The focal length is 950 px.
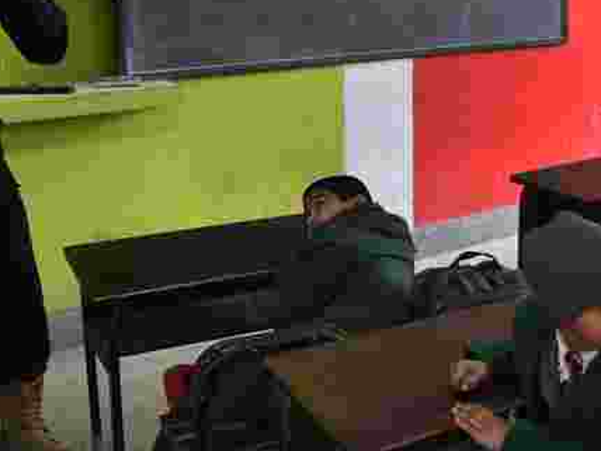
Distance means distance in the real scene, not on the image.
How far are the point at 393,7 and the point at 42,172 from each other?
1740 mm

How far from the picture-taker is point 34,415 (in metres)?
2.86

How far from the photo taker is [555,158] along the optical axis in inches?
204

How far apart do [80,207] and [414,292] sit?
1.86 metres

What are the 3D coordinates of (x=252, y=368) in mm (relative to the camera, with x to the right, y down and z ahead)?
(-105, 319, 2213)

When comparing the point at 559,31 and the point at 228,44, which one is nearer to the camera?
the point at 228,44

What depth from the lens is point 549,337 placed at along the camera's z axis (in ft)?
5.14

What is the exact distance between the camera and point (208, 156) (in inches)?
155

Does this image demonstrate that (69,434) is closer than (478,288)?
No

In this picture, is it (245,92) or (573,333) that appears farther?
(245,92)

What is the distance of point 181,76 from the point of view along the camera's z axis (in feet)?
12.4

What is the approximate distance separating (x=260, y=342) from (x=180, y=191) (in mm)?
2085

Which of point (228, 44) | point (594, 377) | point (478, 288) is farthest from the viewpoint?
point (228, 44)

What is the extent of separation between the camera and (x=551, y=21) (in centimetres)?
495

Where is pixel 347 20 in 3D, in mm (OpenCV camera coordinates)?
(208, -910, 4180)

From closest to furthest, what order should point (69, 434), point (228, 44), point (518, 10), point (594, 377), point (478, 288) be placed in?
point (594, 377), point (478, 288), point (69, 434), point (228, 44), point (518, 10)

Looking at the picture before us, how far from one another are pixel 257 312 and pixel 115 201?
1.56 metres

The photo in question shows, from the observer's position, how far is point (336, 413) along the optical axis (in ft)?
5.23

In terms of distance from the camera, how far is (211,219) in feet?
13.2

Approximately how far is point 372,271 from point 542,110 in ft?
10.5

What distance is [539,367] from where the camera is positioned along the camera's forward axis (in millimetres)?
1586

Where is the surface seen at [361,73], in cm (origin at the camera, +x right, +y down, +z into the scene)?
(28, -69, 430)

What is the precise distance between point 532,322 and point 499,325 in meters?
0.31
